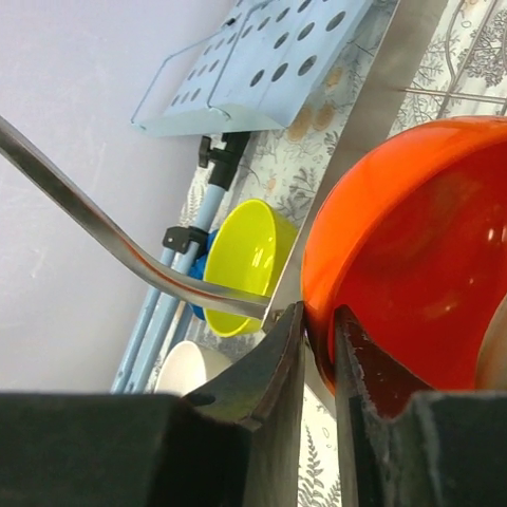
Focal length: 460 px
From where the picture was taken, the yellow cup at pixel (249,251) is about sixteen inches away.
